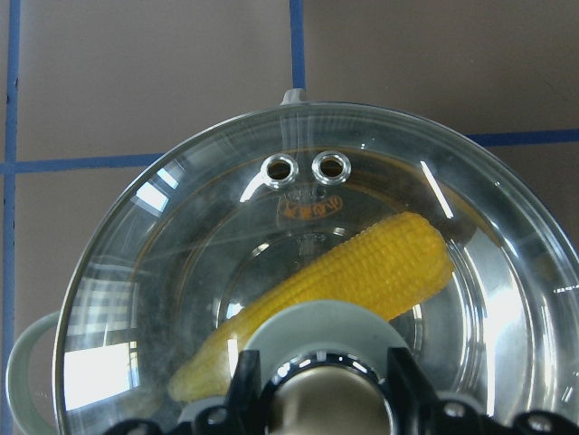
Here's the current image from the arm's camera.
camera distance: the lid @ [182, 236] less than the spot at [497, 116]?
Yes.
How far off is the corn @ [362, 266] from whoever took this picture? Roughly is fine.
0.23 meters.
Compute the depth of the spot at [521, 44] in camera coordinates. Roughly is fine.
0.32 meters.
